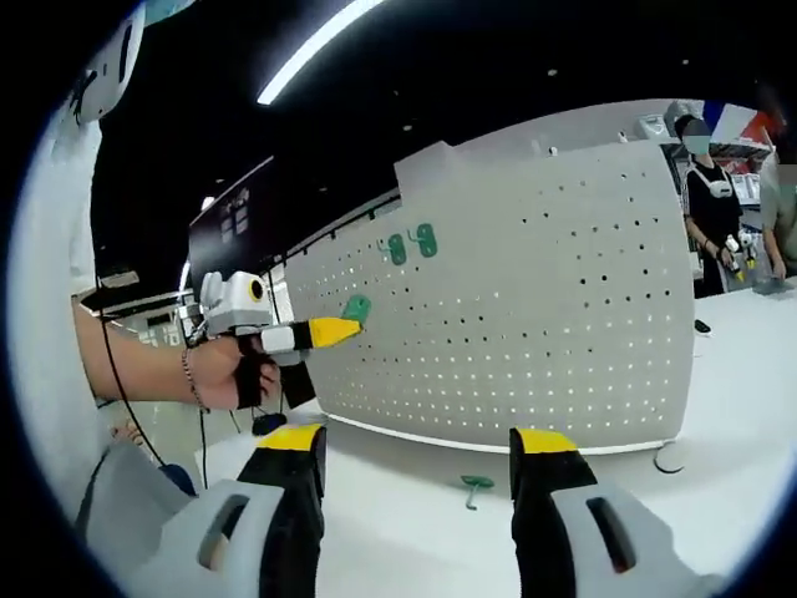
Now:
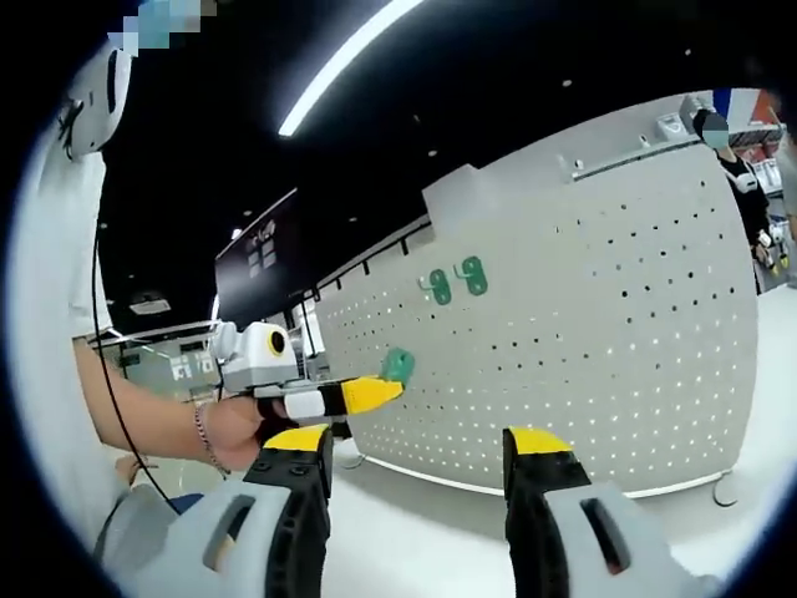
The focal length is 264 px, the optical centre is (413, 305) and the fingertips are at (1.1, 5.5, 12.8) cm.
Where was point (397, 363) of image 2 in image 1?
[356, 306]
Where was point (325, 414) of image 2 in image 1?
[295, 347]
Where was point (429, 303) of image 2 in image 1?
[386, 263]
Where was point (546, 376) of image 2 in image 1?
[487, 331]
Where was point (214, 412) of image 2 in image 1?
[200, 354]
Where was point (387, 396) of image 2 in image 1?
[347, 333]
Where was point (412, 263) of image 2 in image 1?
[374, 227]
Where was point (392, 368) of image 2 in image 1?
[352, 309]
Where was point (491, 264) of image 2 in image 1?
[443, 231]
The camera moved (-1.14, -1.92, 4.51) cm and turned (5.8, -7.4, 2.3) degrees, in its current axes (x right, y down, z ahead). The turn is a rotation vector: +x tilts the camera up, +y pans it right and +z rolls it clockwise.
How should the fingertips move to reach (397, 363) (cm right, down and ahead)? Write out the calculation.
In image 1: (356, 306)
Lens distortion: small
With the camera's turn undone = (356, 306) rotated by (-5.8, 7.4, -2.3) degrees = (391, 334)
Shift in y = 334 - 363 = -29 px
Pixels from centre = 334 - 305 = 29 px
Depth = (focal length * move down - pixels from centre * move ahead) / shift = (264 * (-1.92) - 29 * 4.51) / (-29) = (-506.88 - 130.79) / (-29) = -637.67 / (-29) = 22.0 cm
Right of the camera = (x - centre x) * depth / focal length = (397 - 413) * 22.0 / 264 = -1.3 cm
Down from the camera = (y - centre y) * depth / focal length = (363 - 305) * 22.0 / 264 = 4.8 cm
From the fingertips = (right, down, depth) - fingertips = (-1.3, 4.8, 22.0) - (1.1, 5.5, 12.8) = (-2.4, -0.7, 9.2) cm
If I closed now, would that point be between the fingertips? no
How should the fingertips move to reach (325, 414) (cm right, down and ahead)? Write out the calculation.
In image 1: (295, 347)
Lens distortion: too large to triangulate
Depth ≈ 19.1 cm
Right of the camera ≈ -7.0 cm
Down from the camera ≈ 8.7 cm
From the fingertips = (right, down, depth) - fingertips = (-7.0, 8.7, 19.1) - (1.1, 5.5, 12.8) = (-8.1, 3.2, 6.3) cm
If I closed now, would that point be between the fingertips? no
